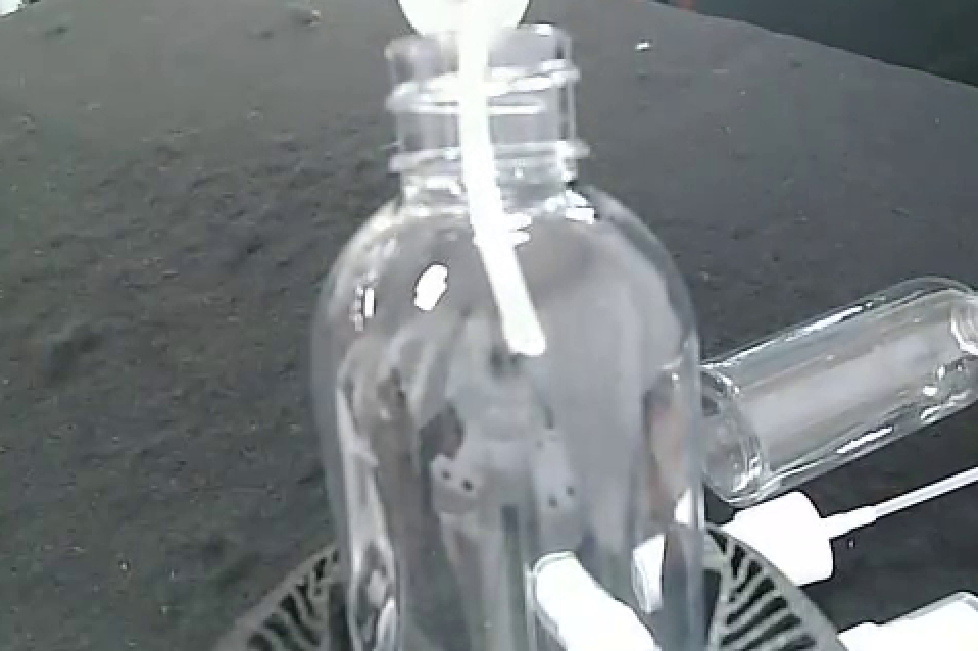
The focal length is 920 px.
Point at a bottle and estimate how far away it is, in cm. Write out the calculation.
Location: (832, 388)
Endpoints: (832, 312), (887, 442)
Apparent span = √((887 − 832)² + (442 − 312)²) = 141 px
Actual span ≈ 4.2 cm
Depth = focal length × actual span / apparent span = 920 × 4.2 / 141 = 27.4 cm
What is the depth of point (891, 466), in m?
0.267
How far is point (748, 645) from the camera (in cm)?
13.6
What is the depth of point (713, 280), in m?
0.331
